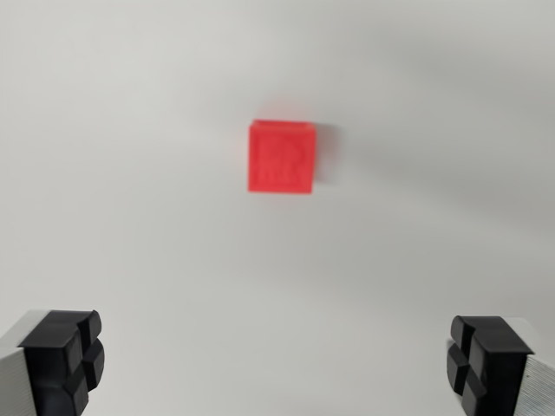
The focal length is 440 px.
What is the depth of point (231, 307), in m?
0.45
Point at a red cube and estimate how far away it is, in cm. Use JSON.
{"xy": [282, 146], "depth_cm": 35.6}
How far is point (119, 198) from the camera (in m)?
0.42
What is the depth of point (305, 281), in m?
0.44
